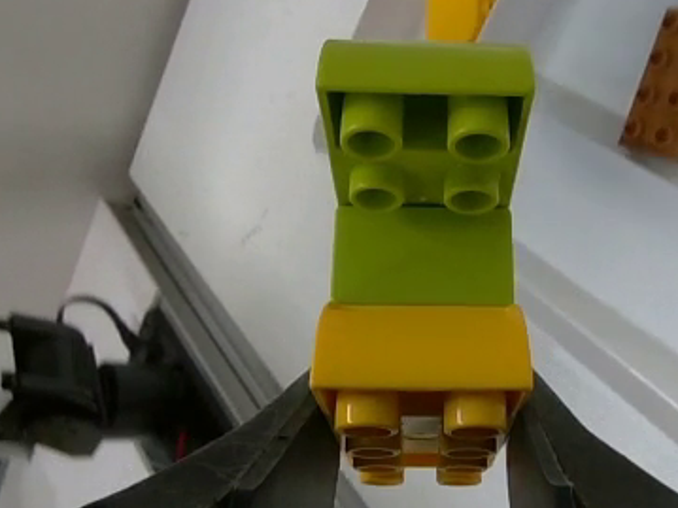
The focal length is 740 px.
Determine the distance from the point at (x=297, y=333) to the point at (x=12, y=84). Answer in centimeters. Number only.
41.1
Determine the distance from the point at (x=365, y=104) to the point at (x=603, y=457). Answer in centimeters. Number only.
6.0
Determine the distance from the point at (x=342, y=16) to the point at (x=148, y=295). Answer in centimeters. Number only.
31.8
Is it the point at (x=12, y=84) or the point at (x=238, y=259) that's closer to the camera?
point at (x=238, y=259)
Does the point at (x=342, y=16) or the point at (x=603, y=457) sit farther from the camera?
point at (x=342, y=16)
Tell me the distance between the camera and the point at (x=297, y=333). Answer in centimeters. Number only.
52.3
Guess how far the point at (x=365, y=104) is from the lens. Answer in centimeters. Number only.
11.0
